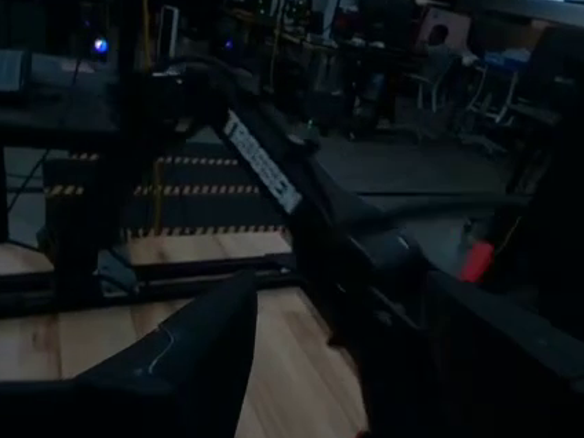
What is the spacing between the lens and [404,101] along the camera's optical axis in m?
5.394

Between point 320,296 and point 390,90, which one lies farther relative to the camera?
point 390,90

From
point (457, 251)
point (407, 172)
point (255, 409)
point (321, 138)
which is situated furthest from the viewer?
point (321, 138)

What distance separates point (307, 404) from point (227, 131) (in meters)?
0.395

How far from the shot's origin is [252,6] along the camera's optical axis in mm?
5034

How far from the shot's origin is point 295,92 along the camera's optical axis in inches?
203.84

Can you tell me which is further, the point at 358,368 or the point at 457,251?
the point at 457,251

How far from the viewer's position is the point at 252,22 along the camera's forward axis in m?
5.106

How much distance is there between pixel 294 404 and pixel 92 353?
267 millimetres

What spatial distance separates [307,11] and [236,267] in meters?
4.868

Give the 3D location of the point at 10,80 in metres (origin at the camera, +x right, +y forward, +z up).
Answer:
(-0.560, 0.891, 0.276)

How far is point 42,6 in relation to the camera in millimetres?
3300

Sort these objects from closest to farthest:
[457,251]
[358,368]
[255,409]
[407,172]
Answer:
[358,368] → [255,409] → [457,251] → [407,172]

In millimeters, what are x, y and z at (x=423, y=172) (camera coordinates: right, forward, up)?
(1330, 4499, 466)

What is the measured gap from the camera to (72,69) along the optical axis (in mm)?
1127

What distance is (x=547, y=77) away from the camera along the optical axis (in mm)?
2807

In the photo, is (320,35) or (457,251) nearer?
(457,251)

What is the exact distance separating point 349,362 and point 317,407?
0.333ft

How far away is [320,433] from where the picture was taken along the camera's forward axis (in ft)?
1.805

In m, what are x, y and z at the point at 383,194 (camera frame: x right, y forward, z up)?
(0.766, 3.734, 0.202)

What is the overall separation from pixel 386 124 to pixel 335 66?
924 mm

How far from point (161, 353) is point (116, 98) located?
1.329ft

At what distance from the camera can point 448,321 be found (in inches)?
3.58
